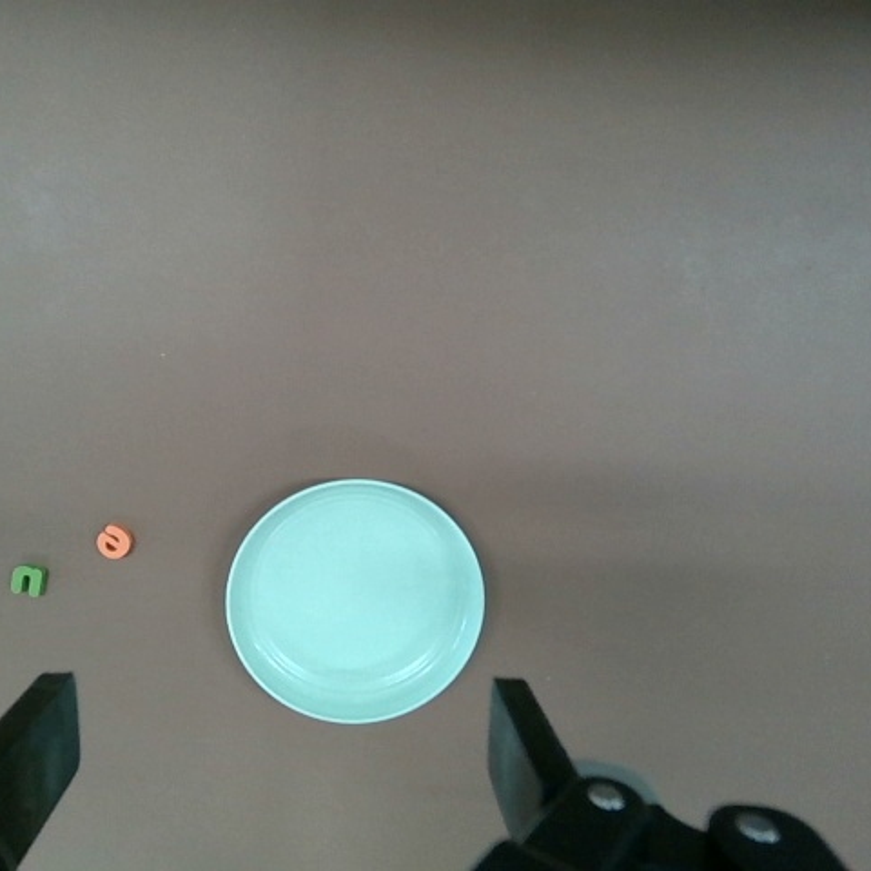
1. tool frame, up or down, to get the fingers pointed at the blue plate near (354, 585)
Move the gripper down.
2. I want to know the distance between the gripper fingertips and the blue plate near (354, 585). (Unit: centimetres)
Looks like 39.8 cm.
